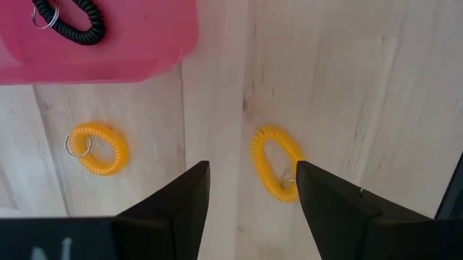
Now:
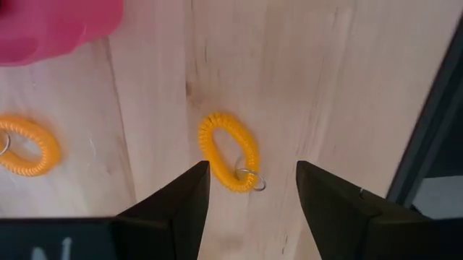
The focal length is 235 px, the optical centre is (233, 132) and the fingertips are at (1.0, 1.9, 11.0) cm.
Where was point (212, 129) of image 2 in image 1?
[264, 140]
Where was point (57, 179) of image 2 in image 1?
[122, 179]
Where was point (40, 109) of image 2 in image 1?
[118, 117]
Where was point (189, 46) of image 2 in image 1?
[249, 69]
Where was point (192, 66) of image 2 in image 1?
[249, 86]
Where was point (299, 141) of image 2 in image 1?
[344, 157]
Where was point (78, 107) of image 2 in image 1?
[149, 117]
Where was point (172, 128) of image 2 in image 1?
[227, 138]
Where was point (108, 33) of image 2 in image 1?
[185, 56]
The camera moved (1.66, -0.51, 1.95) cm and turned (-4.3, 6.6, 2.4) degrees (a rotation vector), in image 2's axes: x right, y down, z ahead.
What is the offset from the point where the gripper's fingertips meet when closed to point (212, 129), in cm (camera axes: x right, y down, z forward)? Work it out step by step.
In image 1: (264, 140)
Lens distortion: small
Without the rotation = (264, 140) rotated by (4.3, -6.6, -2.4) degrees = (237, 122)
Disparity in x = 237 - 212 = 25 px
Pixels from centre = 237 - 233 = 4 px
Depth = (focal length * move right - pixels from centre * move ahead) / disparity = (235 * 1.66 - 4 * 1.95) / 25 = (390.1 - 7.8) / 25 = 382.3 / 25 = 15.3 cm
Right of the camera = (x - centre x) * depth / focal length = (212 - 233) * 15.3 / 235 = -1.4 cm
Down from the camera = (y - centre y) * depth / focal length = (129 - 132) * 15.3 / 235 = -0.2 cm
From the fingertips = (right, down, depth) - fingertips = (-1.4, -0.2, 15.3) - (1.0, 1.9, 11.0) = (-2.4, -2.1, 4.3) cm
Between the fingers? no
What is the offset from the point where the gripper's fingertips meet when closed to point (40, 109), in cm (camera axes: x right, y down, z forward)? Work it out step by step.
In image 1: (118, 117)
Lens distortion: small
Without the rotation = (118, 117) rotated by (4.3, -6.6, -2.4) degrees = (80, 103)
Disparity in x = 80 - 40 = 40 px
Pixels from centre = 80 - 233 = -153 px
Depth = (focal length * move right - pixels from centre * move ahead) / disparity = (235 * 1.66 - (-153) * 1.95) / 40 = (390.1 - (-298.35)) / 40 = 688.45 / 40 = 17.2 cm
Right of the camera ≈ -14.4 cm
Down from the camera ≈ -1.7 cm
From the fingertips = (right, down, depth) - fingertips = (-14.4, -1.7, 17.2) - (1.0, 1.9, 11.0) = (-15.4, -3.6, 6.2) cm
Between the fingers? no
